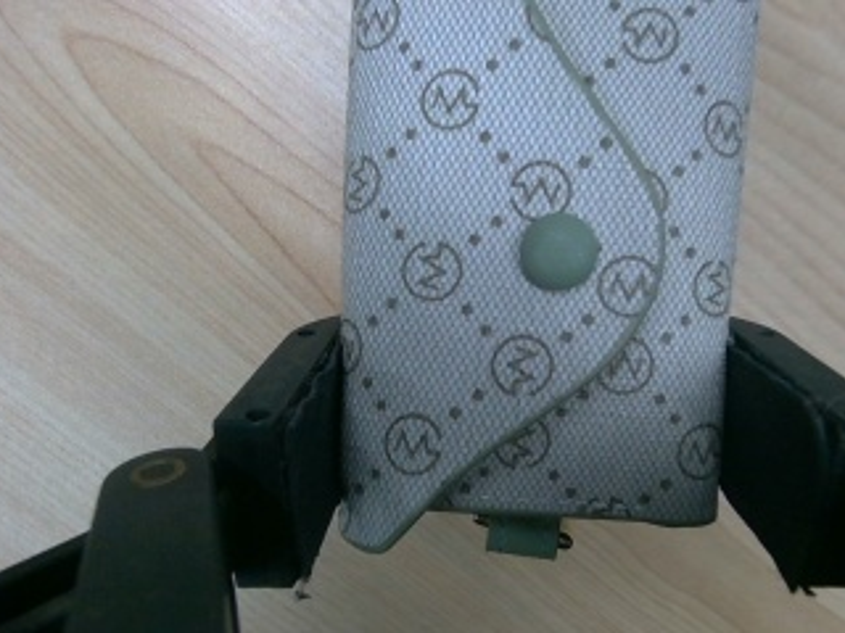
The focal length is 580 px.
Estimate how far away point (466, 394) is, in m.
0.081
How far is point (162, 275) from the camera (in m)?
0.144
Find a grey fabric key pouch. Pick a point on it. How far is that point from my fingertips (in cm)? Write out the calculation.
Where the fingertips would meet: pixel (525, 349), depth: about 11.2 cm
Grey fabric key pouch: pixel (547, 112), depth: about 7.7 cm
Ahead = object depth - fingertip depth = 7.7 - 11.2 = -3.5 cm
Right of the fingertips: about 0.0 cm
Down from the fingertips: about -3.4 cm
Total distance = sqrt(ahead^2 + right^2 + down^2) = sqrt((-3.5)^2 + 0.0^2 + (-3.4)^2) = 4.9 cm
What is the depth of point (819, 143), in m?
0.158
